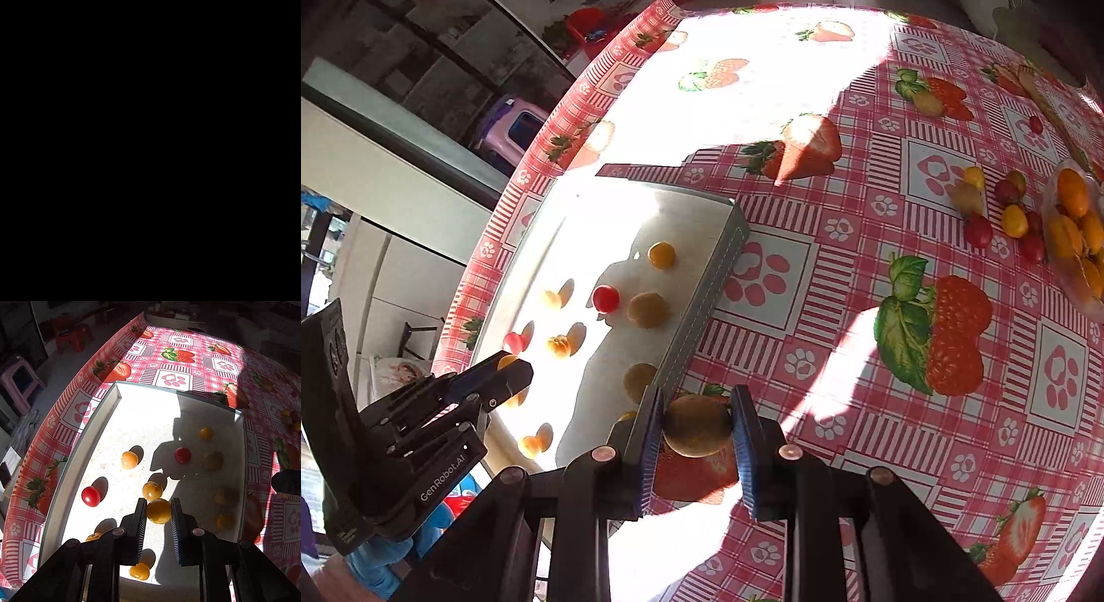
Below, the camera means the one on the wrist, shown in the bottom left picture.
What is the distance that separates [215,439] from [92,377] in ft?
0.771

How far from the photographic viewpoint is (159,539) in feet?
0.490

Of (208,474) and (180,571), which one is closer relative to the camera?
(180,571)

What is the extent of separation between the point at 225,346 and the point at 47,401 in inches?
50.09

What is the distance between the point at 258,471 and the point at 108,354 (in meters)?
0.358

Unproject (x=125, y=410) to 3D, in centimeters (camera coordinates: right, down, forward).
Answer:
(-4.0, -6.5, 23.3)

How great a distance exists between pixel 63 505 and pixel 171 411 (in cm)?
20.3

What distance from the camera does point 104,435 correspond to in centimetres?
21.1

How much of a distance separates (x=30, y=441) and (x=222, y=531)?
1193mm

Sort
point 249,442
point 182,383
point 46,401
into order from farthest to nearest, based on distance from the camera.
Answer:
point 46,401, point 182,383, point 249,442

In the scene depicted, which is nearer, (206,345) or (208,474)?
(208,474)

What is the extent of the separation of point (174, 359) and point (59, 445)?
305 millimetres

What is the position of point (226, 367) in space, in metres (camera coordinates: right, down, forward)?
(0.188, -0.219, 0.317)

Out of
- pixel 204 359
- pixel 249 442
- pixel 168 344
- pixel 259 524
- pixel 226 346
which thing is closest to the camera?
pixel 259 524

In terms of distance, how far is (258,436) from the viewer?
222mm

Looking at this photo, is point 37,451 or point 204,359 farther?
point 204,359

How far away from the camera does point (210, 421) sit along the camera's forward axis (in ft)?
0.743

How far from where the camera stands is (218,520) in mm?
150

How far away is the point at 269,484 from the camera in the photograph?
18.2 cm

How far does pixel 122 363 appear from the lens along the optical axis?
0.970 ft

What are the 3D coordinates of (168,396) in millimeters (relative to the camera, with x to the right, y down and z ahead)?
(26, -83, 220)

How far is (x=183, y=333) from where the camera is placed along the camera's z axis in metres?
0.412

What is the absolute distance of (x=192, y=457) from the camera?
0.197 m
